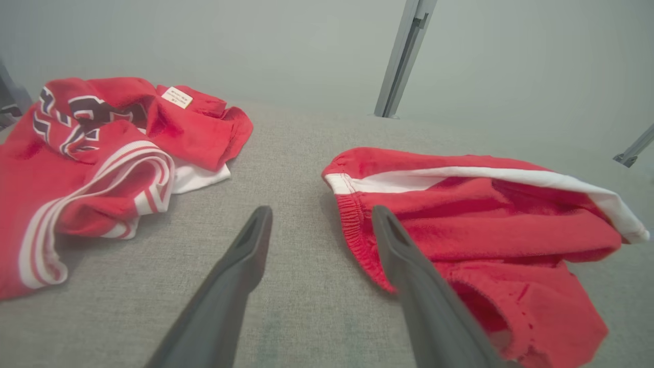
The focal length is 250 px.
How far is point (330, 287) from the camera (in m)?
0.176
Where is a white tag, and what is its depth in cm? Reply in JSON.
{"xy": [173, 95], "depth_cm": 26.9}
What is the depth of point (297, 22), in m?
0.564
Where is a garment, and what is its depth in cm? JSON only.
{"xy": [493, 233], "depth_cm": 18.0}
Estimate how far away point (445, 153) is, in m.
0.342
